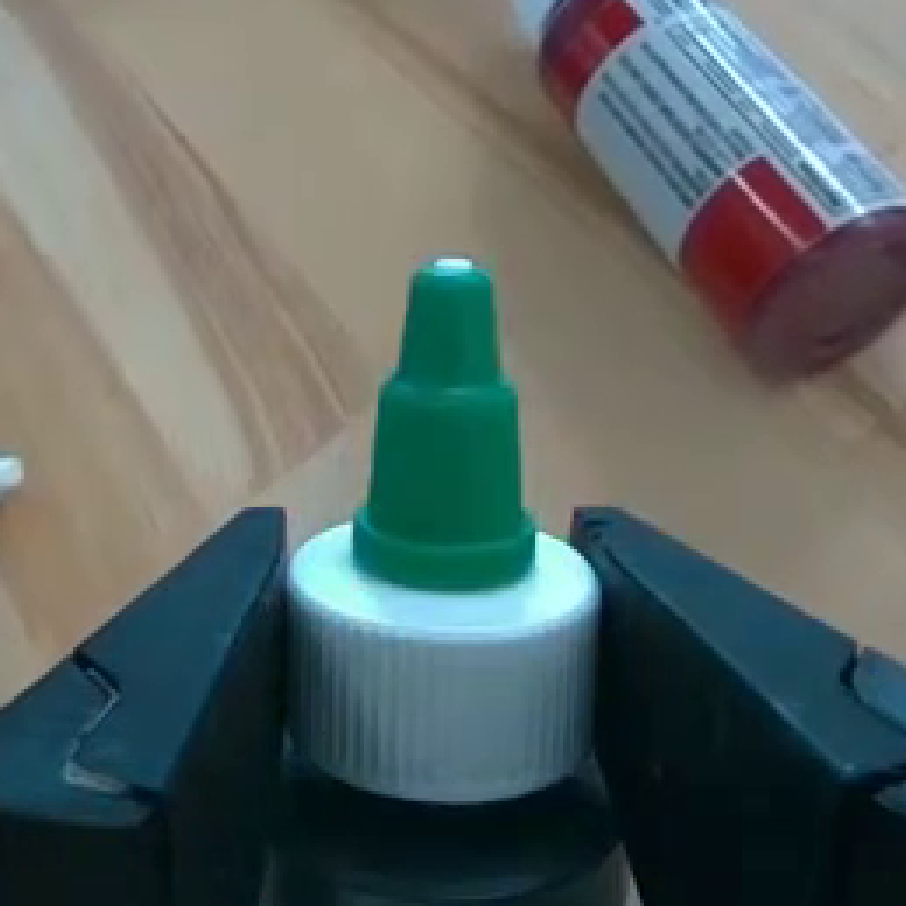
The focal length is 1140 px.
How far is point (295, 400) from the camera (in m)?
0.228
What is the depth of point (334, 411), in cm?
22.3
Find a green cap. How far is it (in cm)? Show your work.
Position in the image: (446, 533)
Endpoints: (444, 260), (444, 589)
Size in pixels = 589 - 260 = 329 px
Actual size: about 2.6 cm
Depth = focal length * actual size / size in pixels = 1140 * 2.6 / 329 = 9.0 cm
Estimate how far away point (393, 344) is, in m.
0.225
